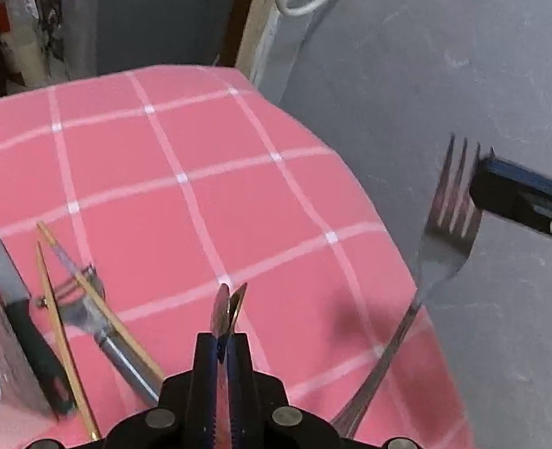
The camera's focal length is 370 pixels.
* **farther item, the spot at [235, 112] vs the spot at [395, 322]:** The spot at [235, 112].
* **depth at the spot at [454, 206]:** 148 mm.
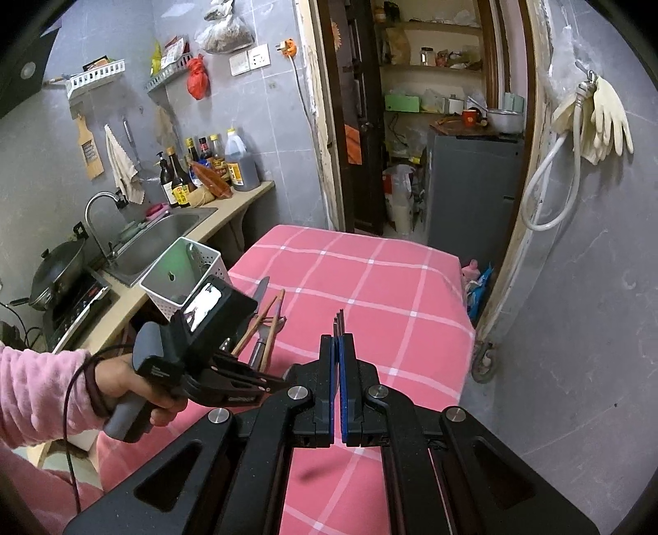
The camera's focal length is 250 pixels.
* **farther item, the spot at [331, 128] vs the spot at [271, 214]:** The spot at [271, 214].
* **depth at the spot at [235, 243]:** 1072 mm.
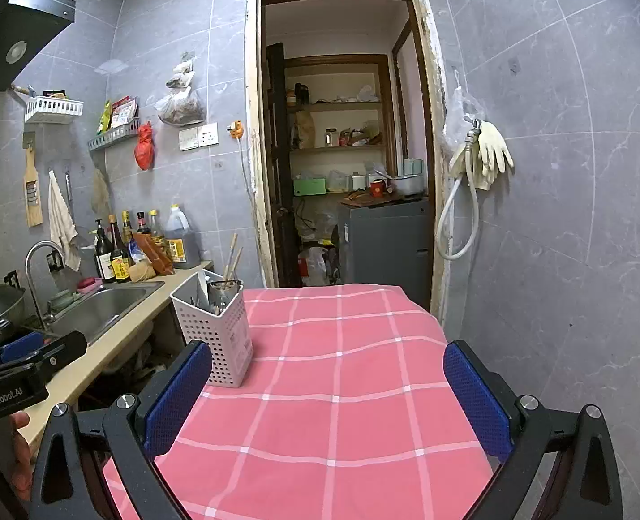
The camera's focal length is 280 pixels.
* **farther item, the spot at [345, 113] vs the spot at [235, 441]:** The spot at [345, 113].
* **depth at the spot at [316, 363]:** 443 mm.
